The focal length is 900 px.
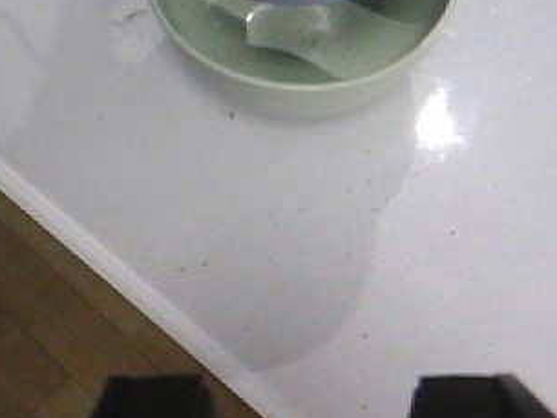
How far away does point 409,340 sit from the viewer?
0.364 meters

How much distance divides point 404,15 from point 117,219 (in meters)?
0.159

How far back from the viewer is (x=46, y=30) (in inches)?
17.09

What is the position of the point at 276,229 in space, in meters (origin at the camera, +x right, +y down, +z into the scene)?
(-0.001, 0.009, 0.386)

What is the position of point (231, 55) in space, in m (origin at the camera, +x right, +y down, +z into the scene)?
(-0.021, -0.069, 0.405)

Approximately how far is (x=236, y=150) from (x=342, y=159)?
48 mm

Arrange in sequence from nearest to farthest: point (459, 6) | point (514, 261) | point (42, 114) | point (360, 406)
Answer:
point (360, 406) < point (514, 261) < point (42, 114) < point (459, 6)

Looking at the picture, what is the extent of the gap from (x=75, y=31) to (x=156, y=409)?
359mm

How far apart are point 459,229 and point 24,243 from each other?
35.96 inches

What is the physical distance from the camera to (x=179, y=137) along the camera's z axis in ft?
1.335

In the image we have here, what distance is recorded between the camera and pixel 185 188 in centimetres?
39.5

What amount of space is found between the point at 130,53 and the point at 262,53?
2.53 inches

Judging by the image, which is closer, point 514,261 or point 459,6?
point 514,261

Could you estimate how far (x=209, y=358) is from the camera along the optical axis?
361 millimetres

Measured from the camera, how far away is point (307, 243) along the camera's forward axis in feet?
1.258

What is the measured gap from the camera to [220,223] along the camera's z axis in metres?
0.388

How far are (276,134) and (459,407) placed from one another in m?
0.311

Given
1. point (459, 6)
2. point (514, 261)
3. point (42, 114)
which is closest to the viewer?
point (514, 261)

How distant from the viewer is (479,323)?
1.206 ft

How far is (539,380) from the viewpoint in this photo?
0.357 metres

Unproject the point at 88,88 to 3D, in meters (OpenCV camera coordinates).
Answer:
(-0.088, -0.056, 0.419)

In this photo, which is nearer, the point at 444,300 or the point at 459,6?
the point at 444,300

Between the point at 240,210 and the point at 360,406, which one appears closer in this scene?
the point at 360,406
